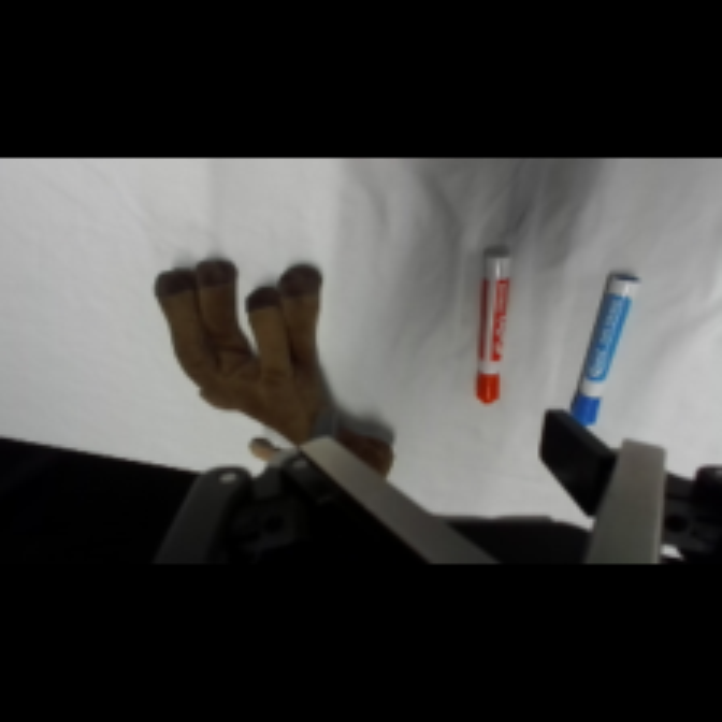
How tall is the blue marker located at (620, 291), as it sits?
Roughly 1.6 cm.
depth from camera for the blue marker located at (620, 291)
Roughly 28.2 cm.
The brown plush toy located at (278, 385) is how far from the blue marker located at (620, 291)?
Roughly 26.4 cm.
